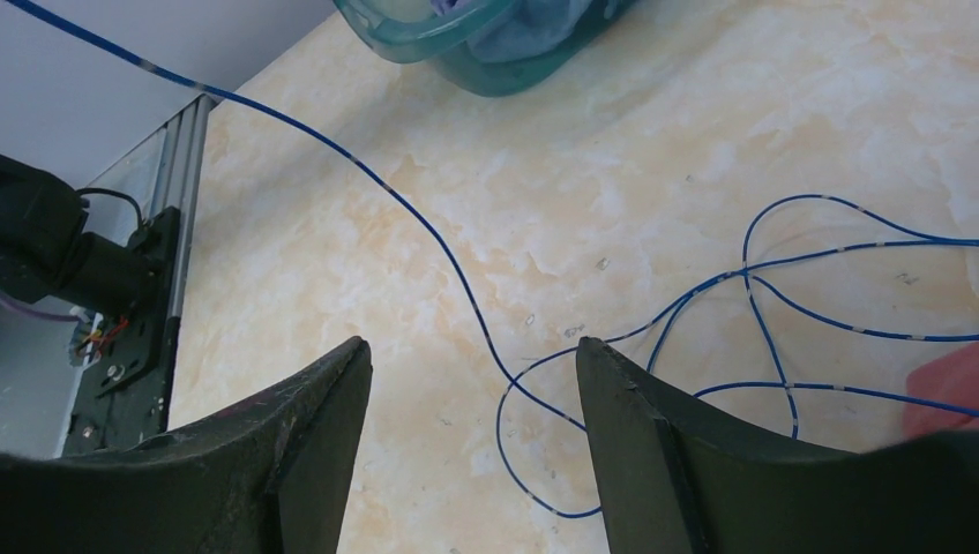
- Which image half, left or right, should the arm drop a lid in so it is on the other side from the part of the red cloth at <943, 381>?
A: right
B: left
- B
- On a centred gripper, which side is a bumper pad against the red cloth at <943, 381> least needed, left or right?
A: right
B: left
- B
